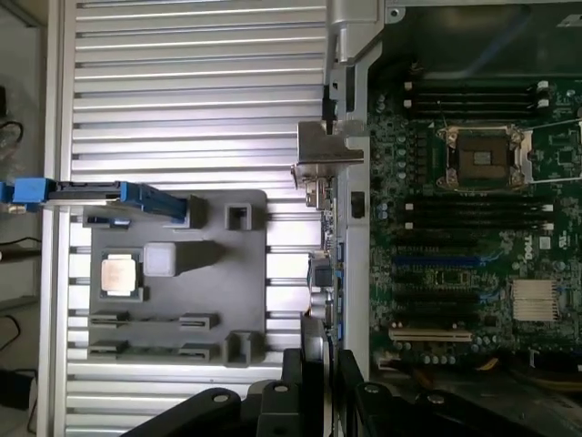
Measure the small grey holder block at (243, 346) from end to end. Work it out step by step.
Physical size ~ 3.8 cm
Edge pixels: (243, 331), (243, 366)
Size in pixels = 366 - 331 = 35 px
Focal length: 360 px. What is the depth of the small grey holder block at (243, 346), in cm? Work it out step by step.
Distance = focal length * physical size / size in pixels = 360 * 3.8 / 35 = 39.1 cm
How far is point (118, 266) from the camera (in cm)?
42.4
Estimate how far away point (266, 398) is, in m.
0.09
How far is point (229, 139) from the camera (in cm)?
44.8
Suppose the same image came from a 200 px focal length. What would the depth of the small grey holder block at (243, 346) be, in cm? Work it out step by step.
Distance = focal length * physical size / size in pixels = 200 * 3.8 / 35 = 21.7 cm
